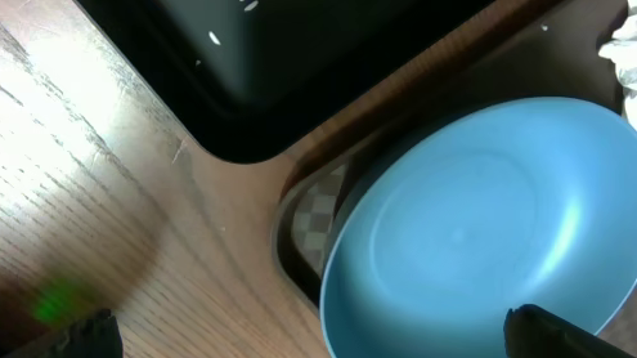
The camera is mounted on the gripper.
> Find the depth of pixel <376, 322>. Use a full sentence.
The depth of pixel <376, 322> is 27.1 cm.
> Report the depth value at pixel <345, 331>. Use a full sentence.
The distance between the lens and pixel <345, 331> is 24.4 cm.
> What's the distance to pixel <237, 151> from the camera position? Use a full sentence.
The camera sees pixel <237, 151> at a depth of 18.8 cm.
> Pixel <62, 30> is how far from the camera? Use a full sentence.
From the look of it, pixel <62, 30> is 17.9 cm from the camera.
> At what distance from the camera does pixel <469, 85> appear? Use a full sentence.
The estimated depth of pixel <469, 85> from the camera is 23.3 cm.
